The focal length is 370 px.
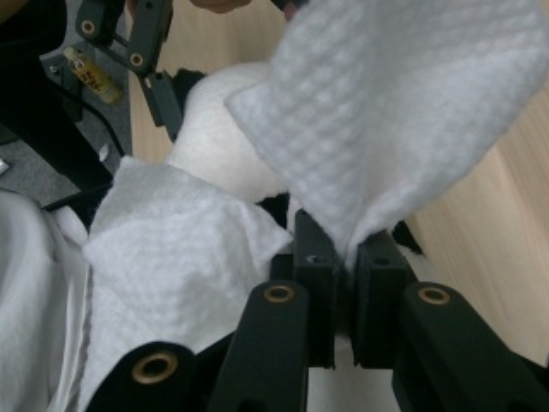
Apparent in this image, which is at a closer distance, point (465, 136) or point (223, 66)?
point (465, 136)

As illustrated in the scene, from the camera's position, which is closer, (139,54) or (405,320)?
(405,320)

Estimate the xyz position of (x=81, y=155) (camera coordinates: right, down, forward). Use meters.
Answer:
(-0.272, -0.072, 0.541)

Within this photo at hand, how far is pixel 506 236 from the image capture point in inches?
8.93

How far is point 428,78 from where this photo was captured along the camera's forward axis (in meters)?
0.080

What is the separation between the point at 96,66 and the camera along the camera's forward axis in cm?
116.0

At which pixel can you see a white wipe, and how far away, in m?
(397, 112), 0.082 m

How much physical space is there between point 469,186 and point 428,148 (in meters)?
0.189

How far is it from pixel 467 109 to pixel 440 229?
177 mm

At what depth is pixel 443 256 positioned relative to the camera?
232mm

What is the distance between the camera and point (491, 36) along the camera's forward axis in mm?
75

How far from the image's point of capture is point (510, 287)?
0.216 metres

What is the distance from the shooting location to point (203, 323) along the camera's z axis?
0.359 feet

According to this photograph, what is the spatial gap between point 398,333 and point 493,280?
184 millimetres

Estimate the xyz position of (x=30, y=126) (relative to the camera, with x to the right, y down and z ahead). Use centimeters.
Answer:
(-28.9, -9.5, 45.8)

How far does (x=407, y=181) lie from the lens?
0.278 ft

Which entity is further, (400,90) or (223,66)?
(223,66)

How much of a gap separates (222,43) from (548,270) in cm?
30.7
